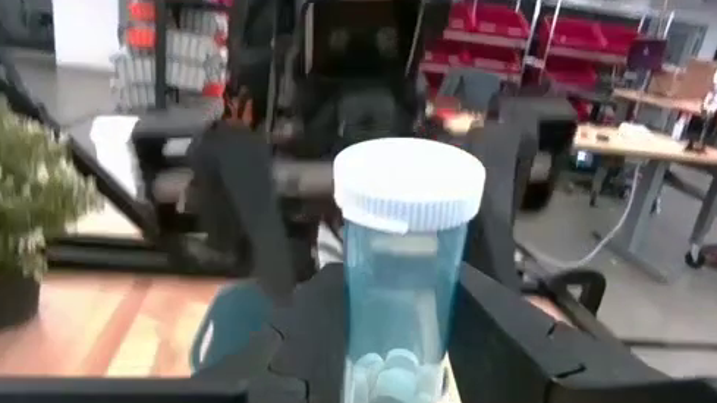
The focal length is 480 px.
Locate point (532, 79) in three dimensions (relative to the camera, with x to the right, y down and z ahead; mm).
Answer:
(1638, -1146, 4478)

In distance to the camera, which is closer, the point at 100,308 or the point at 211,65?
the point at 100,308

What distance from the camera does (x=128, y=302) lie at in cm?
53.4

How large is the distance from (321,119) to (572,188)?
466.8cm

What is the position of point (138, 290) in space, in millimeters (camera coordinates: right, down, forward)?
(-264, 107, 558)

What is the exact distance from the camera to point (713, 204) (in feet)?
10.057

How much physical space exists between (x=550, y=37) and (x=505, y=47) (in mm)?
445

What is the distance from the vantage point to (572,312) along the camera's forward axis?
2.053ft

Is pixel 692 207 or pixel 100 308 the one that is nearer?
pixel 100 308

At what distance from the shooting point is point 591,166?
4.363 metres

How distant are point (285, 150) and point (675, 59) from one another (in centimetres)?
561.7

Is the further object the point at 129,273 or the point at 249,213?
the point at 129,273

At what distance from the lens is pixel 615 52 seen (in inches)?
176.23

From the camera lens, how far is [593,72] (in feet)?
14.771

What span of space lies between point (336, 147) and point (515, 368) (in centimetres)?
14.1

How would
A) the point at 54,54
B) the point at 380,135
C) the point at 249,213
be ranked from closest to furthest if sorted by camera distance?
the point at 249,213, the point at 380,135, the point at 54,54

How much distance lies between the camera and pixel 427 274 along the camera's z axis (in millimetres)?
81

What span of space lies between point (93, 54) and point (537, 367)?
5.797 m

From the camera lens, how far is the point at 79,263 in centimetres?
57.4

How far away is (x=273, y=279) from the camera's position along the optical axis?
141 millimetres

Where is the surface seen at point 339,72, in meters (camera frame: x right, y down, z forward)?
(-0.008, -0.054, 0.196)

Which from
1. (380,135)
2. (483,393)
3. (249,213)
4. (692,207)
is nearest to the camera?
(483,393)

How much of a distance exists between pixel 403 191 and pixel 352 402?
49 mm
